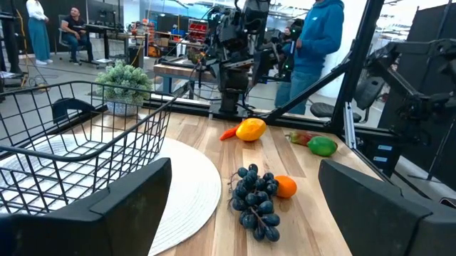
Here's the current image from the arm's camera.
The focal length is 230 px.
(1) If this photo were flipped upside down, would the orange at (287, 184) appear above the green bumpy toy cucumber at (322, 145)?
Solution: yes
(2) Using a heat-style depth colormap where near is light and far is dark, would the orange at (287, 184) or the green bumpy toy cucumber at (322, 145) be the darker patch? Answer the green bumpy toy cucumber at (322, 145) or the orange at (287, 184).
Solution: the green bumpy toy cucumber
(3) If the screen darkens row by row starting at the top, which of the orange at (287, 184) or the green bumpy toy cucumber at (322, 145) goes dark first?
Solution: the green bumpy toy cucumber
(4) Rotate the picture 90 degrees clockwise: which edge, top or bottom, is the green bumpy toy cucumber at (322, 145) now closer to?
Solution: bottom
